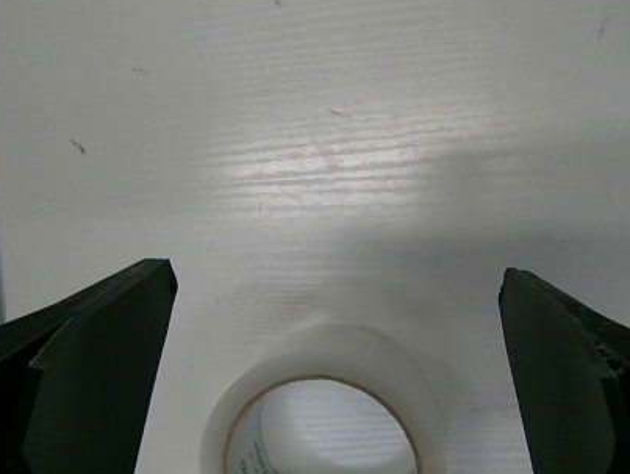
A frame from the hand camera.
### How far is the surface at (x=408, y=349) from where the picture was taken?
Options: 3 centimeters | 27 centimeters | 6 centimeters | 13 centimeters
27 centimeters

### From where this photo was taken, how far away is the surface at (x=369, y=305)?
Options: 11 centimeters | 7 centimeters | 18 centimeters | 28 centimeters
28 centimeters

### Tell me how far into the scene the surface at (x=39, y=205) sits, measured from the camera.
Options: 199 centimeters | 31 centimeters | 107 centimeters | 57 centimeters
31 centimeters

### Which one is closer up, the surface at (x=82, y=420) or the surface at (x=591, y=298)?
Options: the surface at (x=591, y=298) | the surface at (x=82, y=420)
the surface at (x=82, y=420)

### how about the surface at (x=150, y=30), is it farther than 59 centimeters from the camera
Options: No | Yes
No

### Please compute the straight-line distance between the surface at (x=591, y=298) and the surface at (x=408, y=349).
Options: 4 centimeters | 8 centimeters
8 centimeters

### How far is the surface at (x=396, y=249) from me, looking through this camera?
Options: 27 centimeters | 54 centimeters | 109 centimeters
27 centimeters

